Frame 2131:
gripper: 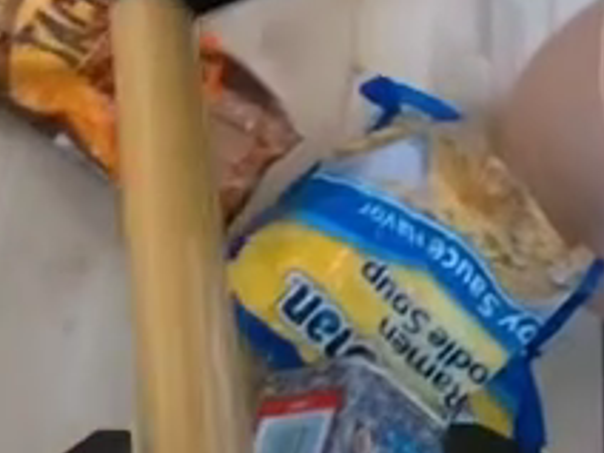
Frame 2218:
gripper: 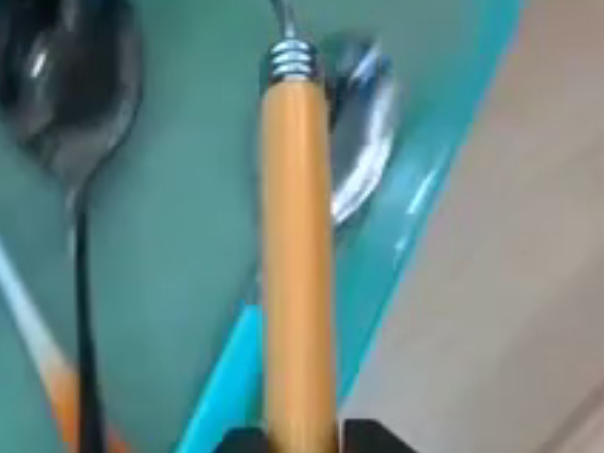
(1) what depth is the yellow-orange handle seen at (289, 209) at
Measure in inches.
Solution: 4.2
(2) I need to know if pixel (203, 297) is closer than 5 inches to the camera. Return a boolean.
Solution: false
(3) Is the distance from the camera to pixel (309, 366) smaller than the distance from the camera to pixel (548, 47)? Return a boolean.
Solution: true
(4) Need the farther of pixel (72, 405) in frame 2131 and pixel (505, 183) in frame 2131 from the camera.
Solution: pixel (505, 183) in frame 2131
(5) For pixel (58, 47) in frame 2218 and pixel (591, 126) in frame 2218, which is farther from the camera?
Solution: pixel (591, 126) in frame 2218
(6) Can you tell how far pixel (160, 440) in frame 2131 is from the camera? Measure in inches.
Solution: 3.8
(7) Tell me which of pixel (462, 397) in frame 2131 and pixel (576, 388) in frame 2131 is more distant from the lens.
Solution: pixel (576, 388) in frame 2131
